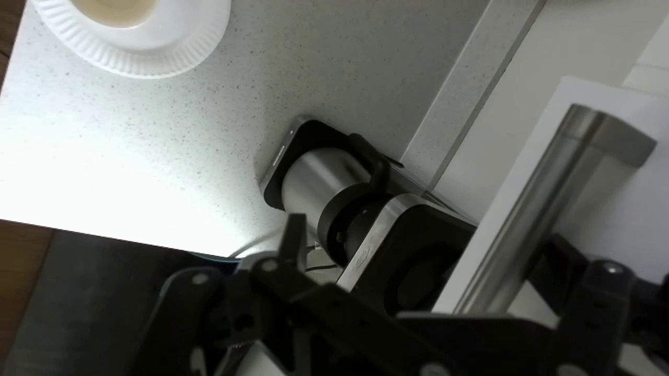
which nearer pixel column 149, row 119 vs pixel column 461, row 194 - pixel column 149, row 119
3D dist pixel column 325, row 287 to pixel column 343, row 103 - 0.619 metres
camera range to pixel column 325, row 287 - 0.098 metres
pixel column 226, row 36 camera distance - 0.554 metres
deeper object, pixel column 71, row 329 vs pixel column 343, row 103 - pixel column 71, row 329
measured depth of pixel column 93, row 159 - 0.548 metres
